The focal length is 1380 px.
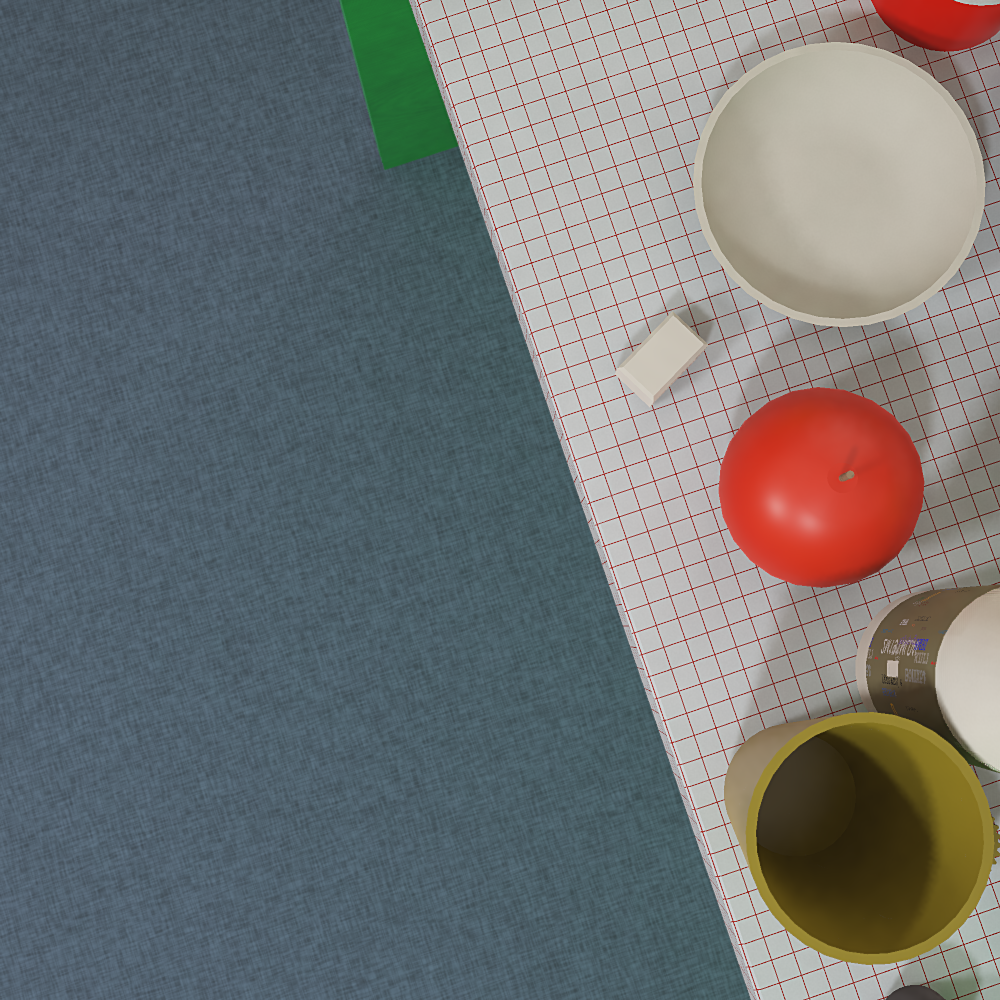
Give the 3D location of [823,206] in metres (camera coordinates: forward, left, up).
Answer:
(0.520, -0.122, 0.111)

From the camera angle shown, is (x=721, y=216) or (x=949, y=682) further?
(x=721, y=216)

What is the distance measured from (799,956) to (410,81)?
3.031ft

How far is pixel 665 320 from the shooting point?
0.506 metres

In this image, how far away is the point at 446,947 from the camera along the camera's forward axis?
135.6cm

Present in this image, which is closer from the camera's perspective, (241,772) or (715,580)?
(715,580)

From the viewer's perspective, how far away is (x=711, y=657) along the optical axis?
0.509m

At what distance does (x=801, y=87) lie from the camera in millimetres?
516

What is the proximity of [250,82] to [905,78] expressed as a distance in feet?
3.449

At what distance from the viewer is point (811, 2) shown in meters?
0.532

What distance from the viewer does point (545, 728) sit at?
4.511 feet

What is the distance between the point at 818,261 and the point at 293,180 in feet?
3.266

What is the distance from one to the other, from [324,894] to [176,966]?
0.160 m

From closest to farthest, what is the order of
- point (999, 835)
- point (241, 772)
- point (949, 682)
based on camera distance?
point (949, 682) < point (999, 835) < point (241, 772)

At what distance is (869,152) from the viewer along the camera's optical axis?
20.56 inches

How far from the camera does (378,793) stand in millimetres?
1369

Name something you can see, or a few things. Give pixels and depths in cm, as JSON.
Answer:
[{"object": "block", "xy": [661, 359], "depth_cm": 50.3}, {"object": "bowl", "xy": [839, 184], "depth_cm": 52.1}]

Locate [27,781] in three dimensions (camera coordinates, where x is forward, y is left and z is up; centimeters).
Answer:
(137.1, 46.9, -27.9)
